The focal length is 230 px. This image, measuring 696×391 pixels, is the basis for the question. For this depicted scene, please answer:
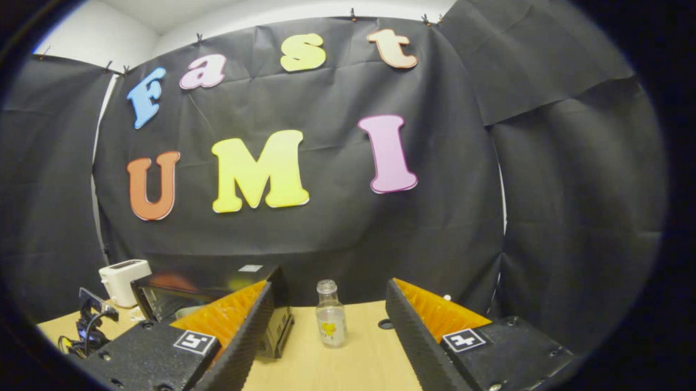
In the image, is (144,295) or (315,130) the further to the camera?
(315,130)

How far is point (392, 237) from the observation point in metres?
0.76

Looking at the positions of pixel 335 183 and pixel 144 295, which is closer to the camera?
pixel 144 295

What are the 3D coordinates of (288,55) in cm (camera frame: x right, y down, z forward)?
(-24.4, -70.0, 80.2)

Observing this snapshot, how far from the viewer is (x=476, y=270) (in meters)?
0.76

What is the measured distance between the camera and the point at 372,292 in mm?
745

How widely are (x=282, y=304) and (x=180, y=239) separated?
1.754ft

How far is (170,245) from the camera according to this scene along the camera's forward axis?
0.69 meters

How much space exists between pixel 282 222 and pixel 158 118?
31.34 inches

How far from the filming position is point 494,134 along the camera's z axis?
74.3 centimetres

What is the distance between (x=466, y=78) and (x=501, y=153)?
429mm

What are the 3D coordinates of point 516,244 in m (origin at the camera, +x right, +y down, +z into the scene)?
(0.637, 0.203, 0.665)

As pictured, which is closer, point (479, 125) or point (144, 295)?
point (144, 295)

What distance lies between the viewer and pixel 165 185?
2.308ft

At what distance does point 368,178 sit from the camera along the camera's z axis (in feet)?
2.52

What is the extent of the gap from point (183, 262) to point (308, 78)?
95.1 centimetres

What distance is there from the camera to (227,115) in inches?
29.87

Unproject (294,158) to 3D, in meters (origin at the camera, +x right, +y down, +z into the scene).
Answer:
(-0.182, -0.146, 0.763)

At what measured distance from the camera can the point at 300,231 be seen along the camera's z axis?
74.3cm

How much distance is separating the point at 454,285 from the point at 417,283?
163 mm

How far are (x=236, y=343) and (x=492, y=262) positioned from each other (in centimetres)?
96.6
